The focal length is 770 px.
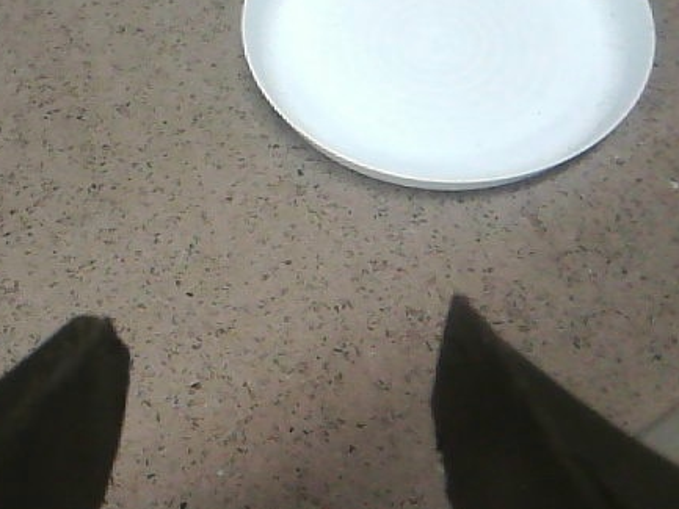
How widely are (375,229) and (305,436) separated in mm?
89

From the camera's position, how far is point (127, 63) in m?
0.361

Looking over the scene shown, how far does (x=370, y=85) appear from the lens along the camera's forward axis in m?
0.349

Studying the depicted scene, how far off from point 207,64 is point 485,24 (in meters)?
0.134

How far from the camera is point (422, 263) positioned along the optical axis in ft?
1.023

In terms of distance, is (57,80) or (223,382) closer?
(223,382)

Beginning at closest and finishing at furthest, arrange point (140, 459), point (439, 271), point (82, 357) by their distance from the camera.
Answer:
point (82, 357) < point (140, 459) < point (439, 271)

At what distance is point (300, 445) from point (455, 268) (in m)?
0.092

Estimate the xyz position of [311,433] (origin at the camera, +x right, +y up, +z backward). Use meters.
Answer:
(-0.010, -0.064, -0.281)

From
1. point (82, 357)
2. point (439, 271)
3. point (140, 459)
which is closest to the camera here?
point (82, 357)

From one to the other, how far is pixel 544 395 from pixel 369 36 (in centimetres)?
29.3

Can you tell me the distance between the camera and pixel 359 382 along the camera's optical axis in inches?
11.39

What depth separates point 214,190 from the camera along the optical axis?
12.87 inches

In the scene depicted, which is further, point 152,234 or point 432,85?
point 432,85

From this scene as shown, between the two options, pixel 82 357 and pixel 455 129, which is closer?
pixel 82 357

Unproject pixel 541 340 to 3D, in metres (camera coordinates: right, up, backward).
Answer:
(0.075, -0.032, -0.298)

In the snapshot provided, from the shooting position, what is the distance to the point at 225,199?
0.325m

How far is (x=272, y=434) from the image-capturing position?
280 mm

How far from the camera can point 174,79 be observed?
356mm

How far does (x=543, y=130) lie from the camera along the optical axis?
0.338 metres

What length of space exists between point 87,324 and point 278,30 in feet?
0.898

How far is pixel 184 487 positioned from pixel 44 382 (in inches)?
7.54

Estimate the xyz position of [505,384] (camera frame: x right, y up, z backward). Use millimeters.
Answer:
(21, -16, -100)
